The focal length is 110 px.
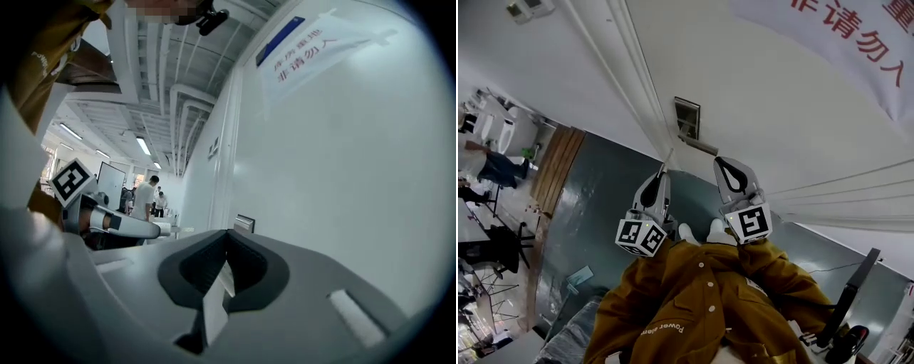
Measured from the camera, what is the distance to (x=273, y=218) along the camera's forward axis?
17.9cm

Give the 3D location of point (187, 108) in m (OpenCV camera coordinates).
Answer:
(-0.501, -0.871, 1.112)

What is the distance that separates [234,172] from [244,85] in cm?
43.1

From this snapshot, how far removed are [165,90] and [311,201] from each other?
1789 millimetres

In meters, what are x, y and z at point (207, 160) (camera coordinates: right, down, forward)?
(-0.155, -0.139, 0.731)

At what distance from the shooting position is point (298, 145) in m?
0.156

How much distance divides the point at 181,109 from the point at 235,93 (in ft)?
3.620

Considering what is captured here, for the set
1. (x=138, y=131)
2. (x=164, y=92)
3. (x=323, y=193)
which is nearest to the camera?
(x=323, y=193)

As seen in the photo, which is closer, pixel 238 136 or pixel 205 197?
pixel 238 136

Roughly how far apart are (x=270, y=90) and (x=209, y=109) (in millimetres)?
1128

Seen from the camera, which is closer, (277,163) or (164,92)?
(277,163)

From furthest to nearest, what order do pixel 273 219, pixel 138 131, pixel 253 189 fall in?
pixel 138 131 → pixel 253 189 → pixel 273 219

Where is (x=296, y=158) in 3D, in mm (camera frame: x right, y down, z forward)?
(111, -36, 158)

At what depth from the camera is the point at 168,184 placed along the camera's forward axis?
3026mm

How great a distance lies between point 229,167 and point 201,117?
3.933 feet

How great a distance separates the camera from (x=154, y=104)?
1122mm

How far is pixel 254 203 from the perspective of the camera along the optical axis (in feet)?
0.773

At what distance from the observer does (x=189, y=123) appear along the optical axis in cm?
157.0

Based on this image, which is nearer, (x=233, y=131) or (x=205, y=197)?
(x=233, y=131)

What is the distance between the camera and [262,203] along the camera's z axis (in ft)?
0.701

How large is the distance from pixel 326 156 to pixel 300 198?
71mm

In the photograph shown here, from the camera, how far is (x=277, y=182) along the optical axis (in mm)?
187

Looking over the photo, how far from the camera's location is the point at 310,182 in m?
0.132
